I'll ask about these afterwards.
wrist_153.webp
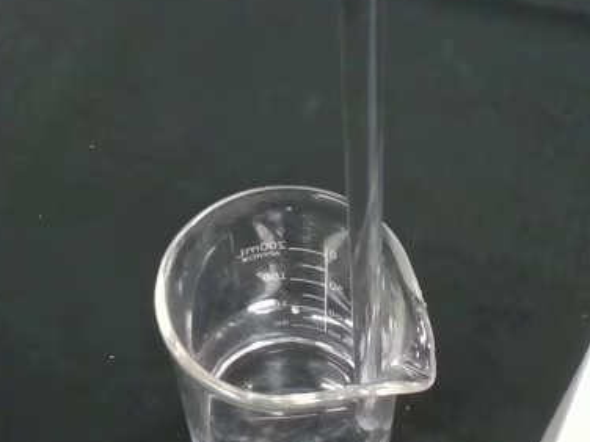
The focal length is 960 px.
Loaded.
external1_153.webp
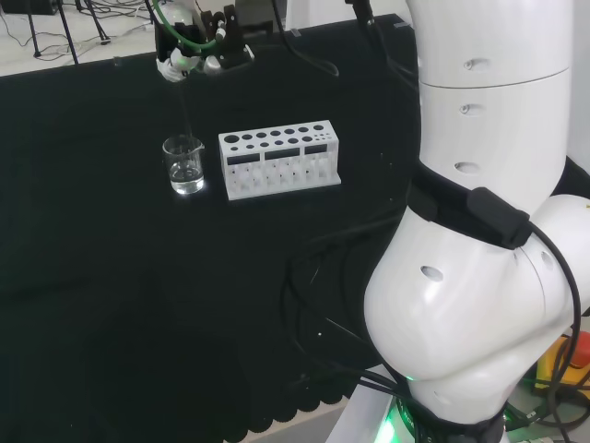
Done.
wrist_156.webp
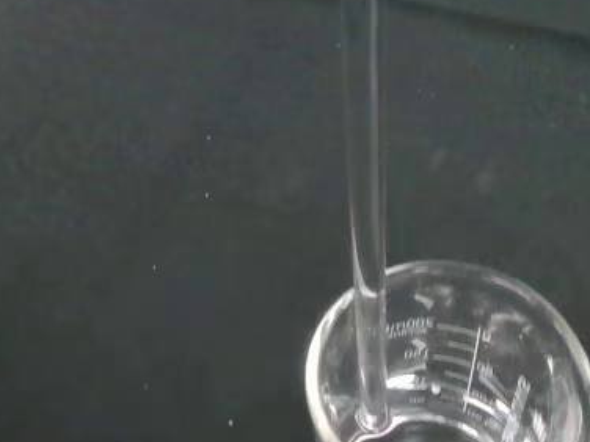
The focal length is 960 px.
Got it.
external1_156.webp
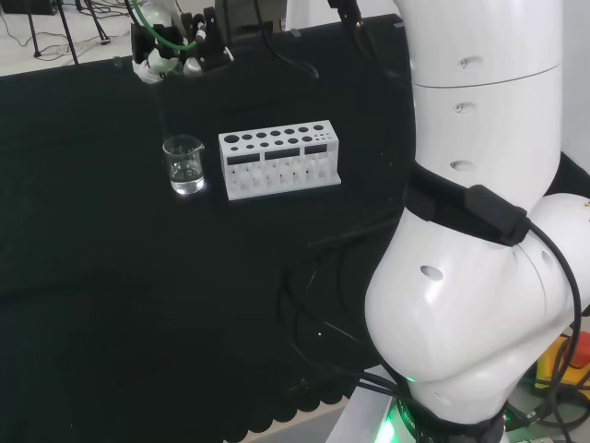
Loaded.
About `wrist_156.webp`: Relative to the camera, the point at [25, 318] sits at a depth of 36 centimeters.
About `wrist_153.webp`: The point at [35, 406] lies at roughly 33 centimeters from the camera.
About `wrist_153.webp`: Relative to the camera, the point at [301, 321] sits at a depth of 31 centimeters.
